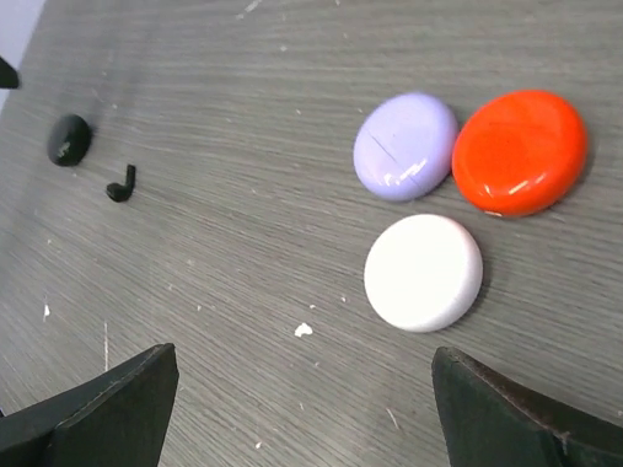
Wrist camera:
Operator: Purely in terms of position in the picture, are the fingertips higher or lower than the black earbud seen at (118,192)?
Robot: lower
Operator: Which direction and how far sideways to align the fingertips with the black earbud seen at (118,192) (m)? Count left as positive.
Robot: 0.144
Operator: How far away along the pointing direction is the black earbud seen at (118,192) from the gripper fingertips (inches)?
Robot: 8.5
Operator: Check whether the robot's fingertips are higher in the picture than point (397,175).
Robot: no
